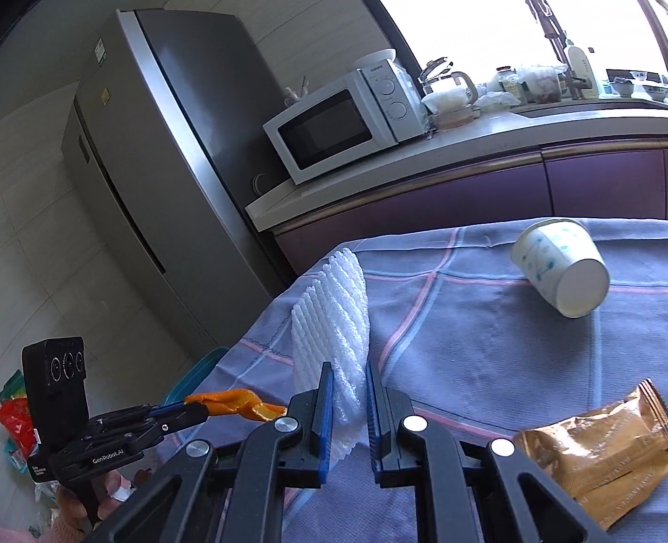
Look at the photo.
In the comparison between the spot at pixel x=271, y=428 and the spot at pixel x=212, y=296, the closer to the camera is the spot at pixel x=271, y=428.
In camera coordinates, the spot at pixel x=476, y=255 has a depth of 294 mm.
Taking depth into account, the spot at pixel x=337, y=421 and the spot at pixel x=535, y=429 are 117 mm apart.
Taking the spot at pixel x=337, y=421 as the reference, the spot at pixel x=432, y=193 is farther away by 465 mm.
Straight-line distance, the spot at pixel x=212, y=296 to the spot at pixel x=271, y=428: 984 mm.
